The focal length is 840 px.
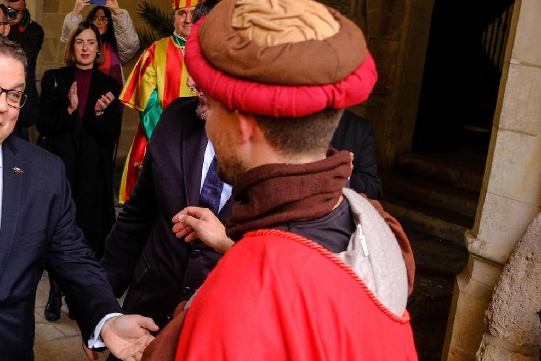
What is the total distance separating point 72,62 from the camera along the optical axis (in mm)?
5288

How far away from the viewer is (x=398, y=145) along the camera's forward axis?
8586 mm

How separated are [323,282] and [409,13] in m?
7.19

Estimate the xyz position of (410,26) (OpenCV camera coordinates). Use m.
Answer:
(1.33, -1.48, 8.32)

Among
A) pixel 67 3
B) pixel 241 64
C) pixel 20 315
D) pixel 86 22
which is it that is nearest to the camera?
pixel 241 64

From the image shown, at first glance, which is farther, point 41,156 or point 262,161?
point 41,156

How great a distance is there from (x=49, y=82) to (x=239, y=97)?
4.03m

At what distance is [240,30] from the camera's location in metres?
1.42

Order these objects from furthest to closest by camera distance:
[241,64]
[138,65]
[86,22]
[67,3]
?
[67,3] > [86,22] > [138,65] > [241,64]

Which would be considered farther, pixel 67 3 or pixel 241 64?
pixel 67 3

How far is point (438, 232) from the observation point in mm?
7497

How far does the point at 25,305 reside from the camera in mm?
2537

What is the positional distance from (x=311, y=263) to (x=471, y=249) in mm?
2131

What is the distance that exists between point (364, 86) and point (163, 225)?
1539mm

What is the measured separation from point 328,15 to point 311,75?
0.15 m

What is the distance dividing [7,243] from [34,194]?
183 mm

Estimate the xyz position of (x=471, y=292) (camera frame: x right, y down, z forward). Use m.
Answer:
(0.80, 0.45, 3.48)

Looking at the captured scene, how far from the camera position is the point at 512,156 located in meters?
3.32

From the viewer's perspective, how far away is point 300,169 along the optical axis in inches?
59.3

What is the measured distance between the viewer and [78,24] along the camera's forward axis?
536 centimetres

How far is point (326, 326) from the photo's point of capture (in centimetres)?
142

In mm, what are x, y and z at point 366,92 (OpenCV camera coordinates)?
(164, -151, 1494)

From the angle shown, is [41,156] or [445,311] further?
[445,311]
